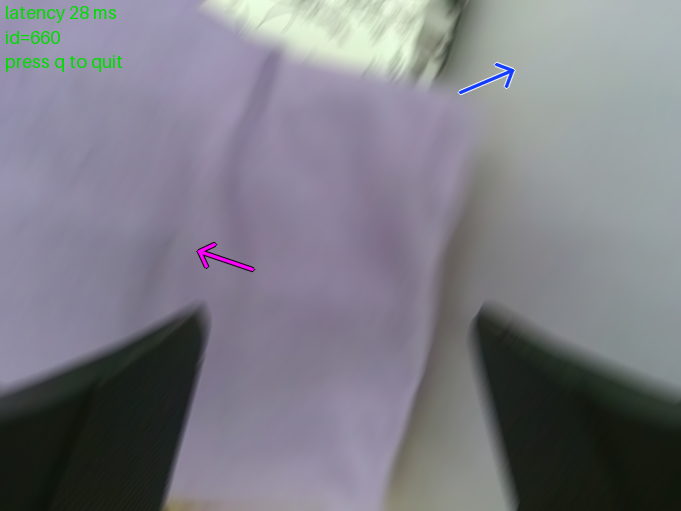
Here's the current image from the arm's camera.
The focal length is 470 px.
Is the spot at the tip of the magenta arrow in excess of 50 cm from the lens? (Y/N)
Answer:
N
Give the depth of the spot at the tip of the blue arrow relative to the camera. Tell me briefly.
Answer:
It's 27.3 cm away.
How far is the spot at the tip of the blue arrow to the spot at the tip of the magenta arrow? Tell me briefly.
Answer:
Just about 20.5 cm.
